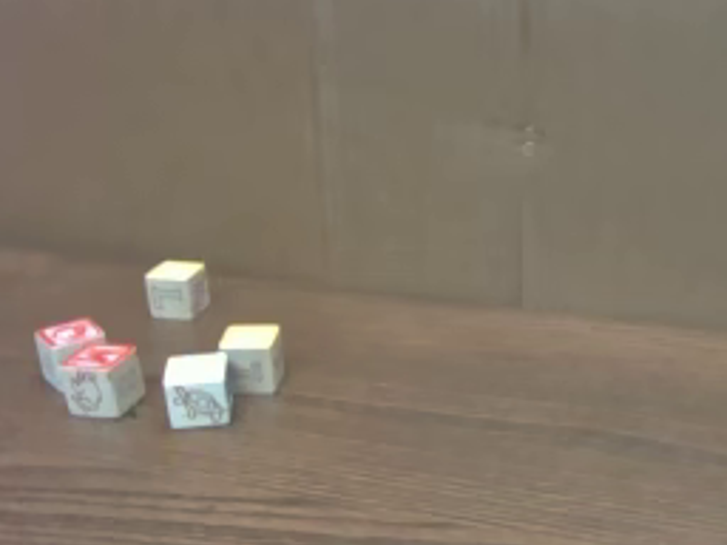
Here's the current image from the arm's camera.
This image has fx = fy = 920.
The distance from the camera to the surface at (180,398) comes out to 51.1 cm.
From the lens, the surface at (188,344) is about 61.9 cm away.
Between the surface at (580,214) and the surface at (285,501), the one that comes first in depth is the surface at (285,501).
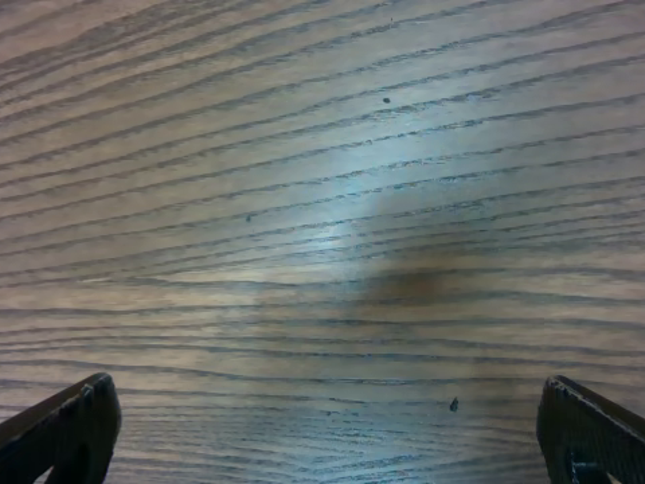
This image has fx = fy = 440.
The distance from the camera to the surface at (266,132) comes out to 16.2 cm.
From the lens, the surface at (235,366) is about 16.8 cm away.
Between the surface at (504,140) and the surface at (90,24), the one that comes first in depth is the surface at (504,140).
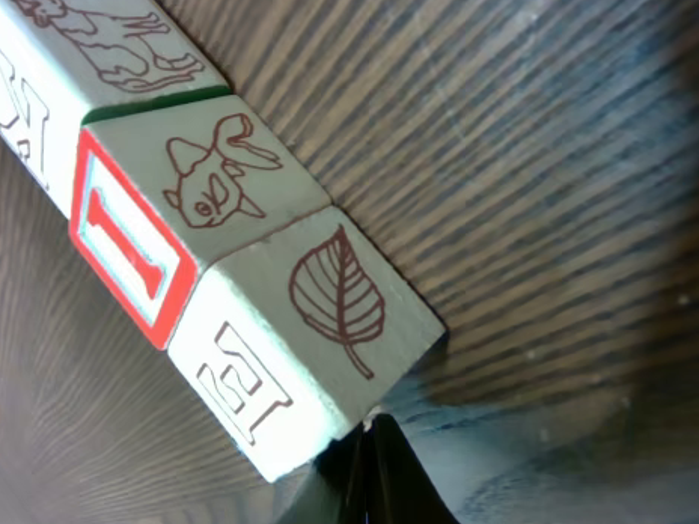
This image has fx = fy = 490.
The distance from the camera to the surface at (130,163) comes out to 7.9 cm.
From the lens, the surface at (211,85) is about 9.4 cm away.
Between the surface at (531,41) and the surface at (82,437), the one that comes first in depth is the surface at (531,41).
